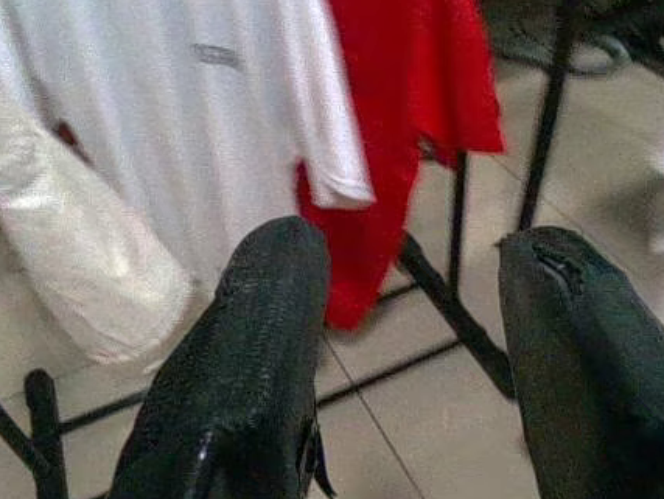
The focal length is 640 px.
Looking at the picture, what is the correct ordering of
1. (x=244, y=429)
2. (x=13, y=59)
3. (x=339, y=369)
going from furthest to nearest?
(x=339, y=369), (x=13, y=59), (x=244, y=429)

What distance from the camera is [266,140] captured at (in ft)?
1.914

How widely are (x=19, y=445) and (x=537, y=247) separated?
895 millimetres

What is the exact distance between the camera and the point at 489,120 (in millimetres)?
575

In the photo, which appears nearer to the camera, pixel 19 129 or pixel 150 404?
pixel 150 404

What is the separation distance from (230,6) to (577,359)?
502 mm

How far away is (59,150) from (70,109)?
194 millimetres

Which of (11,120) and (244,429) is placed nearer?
(244,429)

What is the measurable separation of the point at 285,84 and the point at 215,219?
18.3cm

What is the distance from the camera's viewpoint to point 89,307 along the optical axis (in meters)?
0.552

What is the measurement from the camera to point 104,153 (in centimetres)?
66.4

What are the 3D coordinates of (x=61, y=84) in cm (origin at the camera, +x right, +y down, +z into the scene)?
(-26.6, -16.2, 62.5)

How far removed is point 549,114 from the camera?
0.872m

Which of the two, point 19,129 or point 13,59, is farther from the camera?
point 13,59

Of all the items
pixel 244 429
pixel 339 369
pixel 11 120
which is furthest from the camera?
pixel 339 369

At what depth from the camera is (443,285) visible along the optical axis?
102.1 centimetres

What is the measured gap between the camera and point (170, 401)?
6.5 centimetres

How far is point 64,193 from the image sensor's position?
1.562ft

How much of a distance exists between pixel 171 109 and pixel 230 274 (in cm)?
55.1

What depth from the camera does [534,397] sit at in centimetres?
8.4

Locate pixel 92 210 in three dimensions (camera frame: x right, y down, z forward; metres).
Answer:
(-0.184, -0.030, 0.495)

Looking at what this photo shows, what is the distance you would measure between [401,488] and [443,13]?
1.989 feet

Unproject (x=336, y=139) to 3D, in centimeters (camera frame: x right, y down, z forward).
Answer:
(0.4, -9.3, 53.1)
